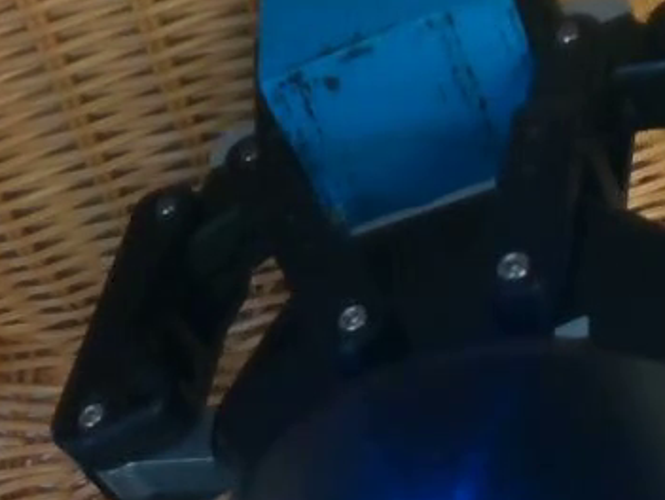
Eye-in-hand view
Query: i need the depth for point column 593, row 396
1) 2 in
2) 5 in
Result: 2) 5 in
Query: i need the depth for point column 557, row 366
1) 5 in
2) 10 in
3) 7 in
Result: 1) 5 in
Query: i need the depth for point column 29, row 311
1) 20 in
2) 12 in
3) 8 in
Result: 2) 12 in
